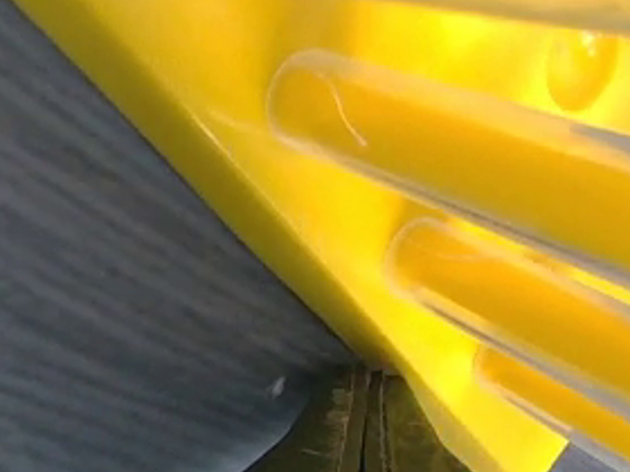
| distance camera to the point at (597, 228) (m) | 0.08 |
| measured depth of the point at (547, 174) (m) | 0.09 |
| range to the point at (318, 414) (m) | 0.12 |
| the point at (385, 380) z-depth (m) | 0.13 |
| farther item, the point at (493, 437) vs the point at (437, 457) | point at (493, 437) |
| distance from the point at (57, 241) to the point at (597, 228) (m) | 0.06 |
| depth to the point at (57, 241) (m) | 0.11 |
